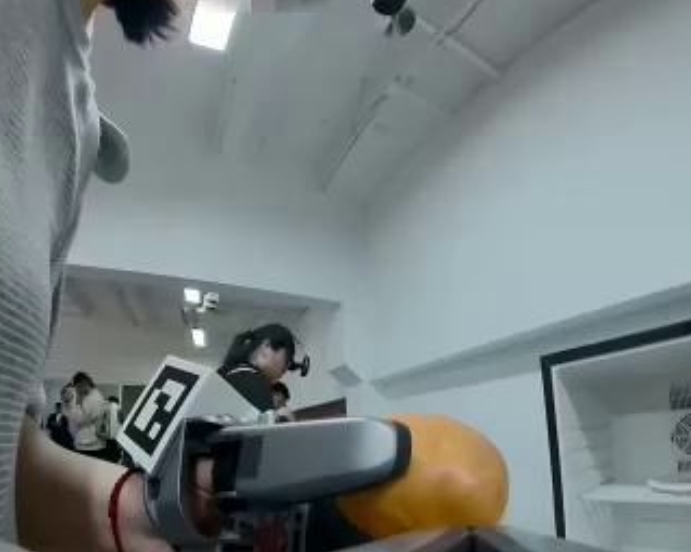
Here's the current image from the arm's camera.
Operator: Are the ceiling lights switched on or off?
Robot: Switched on
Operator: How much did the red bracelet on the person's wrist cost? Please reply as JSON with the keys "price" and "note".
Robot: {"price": null, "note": "The photo can't show what the bracelet cost."}
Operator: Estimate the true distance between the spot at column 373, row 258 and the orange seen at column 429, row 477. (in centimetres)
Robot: Around 288 cm.
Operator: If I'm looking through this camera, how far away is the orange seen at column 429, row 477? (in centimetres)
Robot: Around 11 cm.
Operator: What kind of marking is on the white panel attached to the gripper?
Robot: It has a blocky black-and-white square marker, like a fiducial tag.
